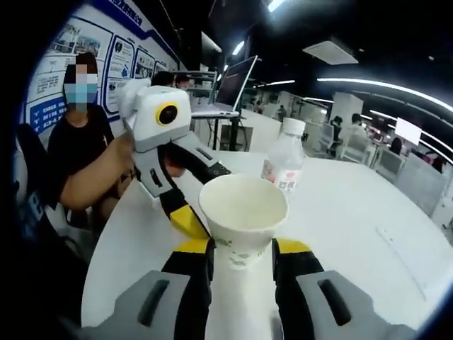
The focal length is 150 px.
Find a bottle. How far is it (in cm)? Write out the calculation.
Location: (283, 166)
Endpoints: (268, 148), (304, 160)
Size in the image = sqrt((304 - 268)^2 + (160 - 148)^2) = 38 px
True size: about 5.4 cm
Distance from the camera = focal length * true size / size in the image = 150 * 5.4 / 38 = 21.3 cm
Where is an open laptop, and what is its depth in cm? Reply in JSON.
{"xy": [237, 78], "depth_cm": 53.5}
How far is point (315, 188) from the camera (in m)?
0.40
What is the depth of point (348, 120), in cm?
366.0
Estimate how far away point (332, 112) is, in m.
4.17
